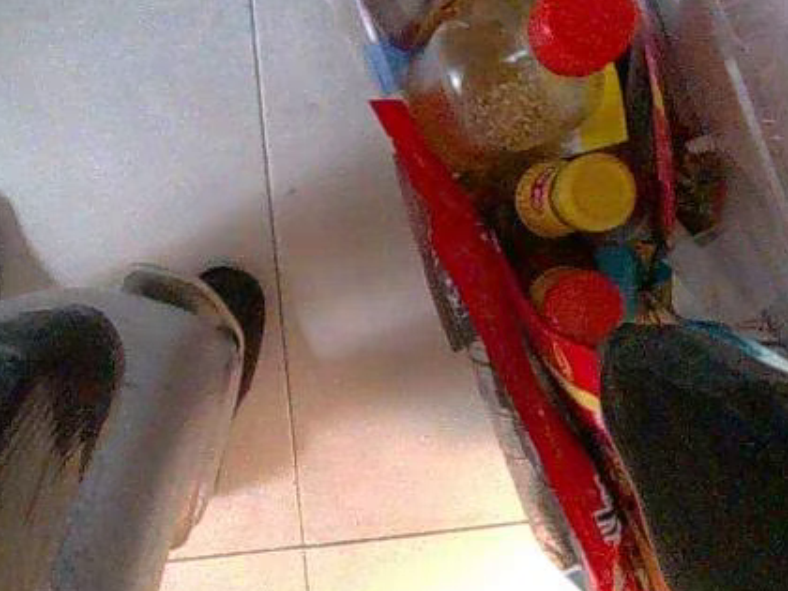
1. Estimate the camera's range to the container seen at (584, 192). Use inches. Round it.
12
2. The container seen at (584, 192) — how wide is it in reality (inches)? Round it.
1
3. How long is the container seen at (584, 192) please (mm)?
54
